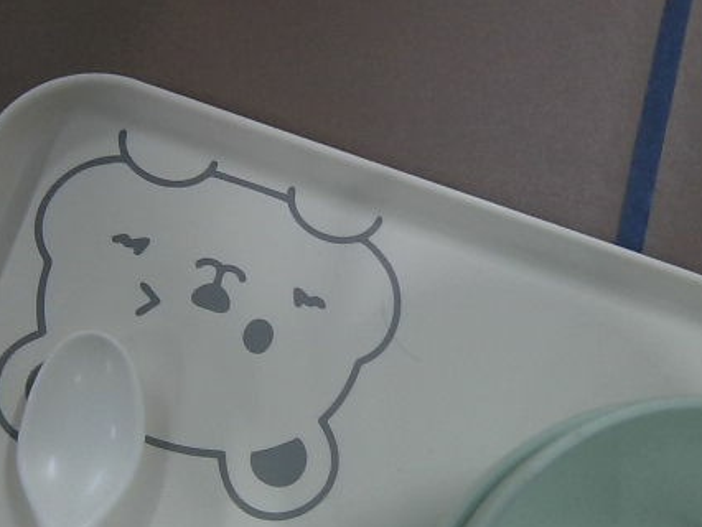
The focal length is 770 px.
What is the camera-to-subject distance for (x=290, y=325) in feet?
0.767

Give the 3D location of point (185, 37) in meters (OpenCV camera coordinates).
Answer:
(-0.054, -0.074, 0.253)

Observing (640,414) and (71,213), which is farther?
(71,213)

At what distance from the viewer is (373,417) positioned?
231 millimetres

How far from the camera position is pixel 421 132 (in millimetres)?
258

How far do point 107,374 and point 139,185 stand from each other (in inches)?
2.36

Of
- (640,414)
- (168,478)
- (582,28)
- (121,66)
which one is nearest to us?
(640,414)

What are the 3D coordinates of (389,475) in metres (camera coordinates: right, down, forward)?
(0.012, 0.064, 0.228)

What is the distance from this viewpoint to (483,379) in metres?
0.240

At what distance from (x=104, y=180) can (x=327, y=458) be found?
0.356 ft

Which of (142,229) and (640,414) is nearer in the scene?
(640,414)

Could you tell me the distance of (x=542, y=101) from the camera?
0.881ft

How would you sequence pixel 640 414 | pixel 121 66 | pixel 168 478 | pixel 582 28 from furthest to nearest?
pixel 582 28
pixel 121 66
pixel 168 478
pixel 640 414

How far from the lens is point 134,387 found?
0.706 feet

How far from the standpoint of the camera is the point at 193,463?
219mm

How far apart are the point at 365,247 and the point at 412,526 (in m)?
0.086

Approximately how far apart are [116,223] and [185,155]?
30 millimetres

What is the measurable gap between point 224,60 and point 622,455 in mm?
171

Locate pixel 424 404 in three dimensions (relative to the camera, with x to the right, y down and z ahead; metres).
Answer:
(0.023, 0.043, 0.234)

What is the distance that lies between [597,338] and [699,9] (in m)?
0.132

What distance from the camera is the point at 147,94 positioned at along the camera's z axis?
0.783 feet

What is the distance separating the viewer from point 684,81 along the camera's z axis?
28.0 cm

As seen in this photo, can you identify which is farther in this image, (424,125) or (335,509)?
(424,125)
